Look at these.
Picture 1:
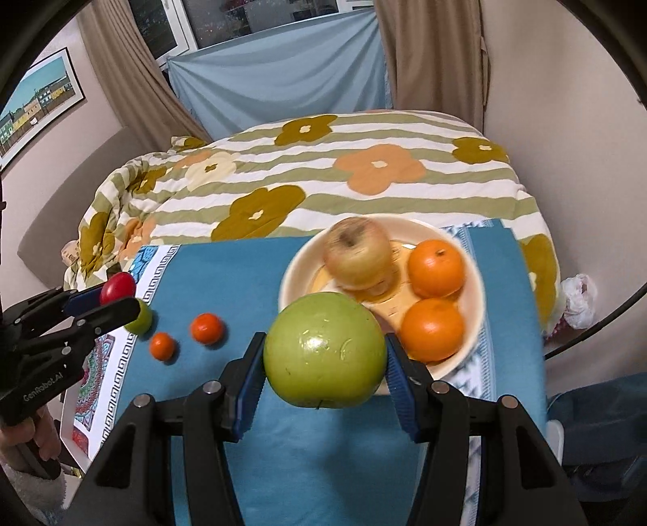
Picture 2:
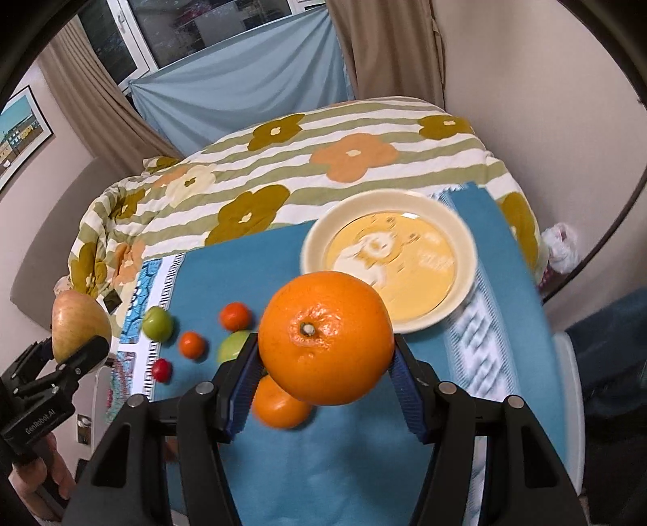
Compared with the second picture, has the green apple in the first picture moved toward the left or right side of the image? right
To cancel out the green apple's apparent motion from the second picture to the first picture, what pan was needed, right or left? right
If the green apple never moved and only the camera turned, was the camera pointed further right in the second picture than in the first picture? yes
